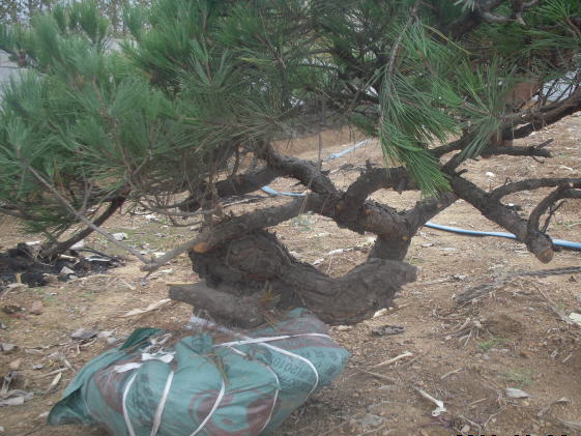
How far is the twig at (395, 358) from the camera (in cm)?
190.4
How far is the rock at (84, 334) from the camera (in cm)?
184.8
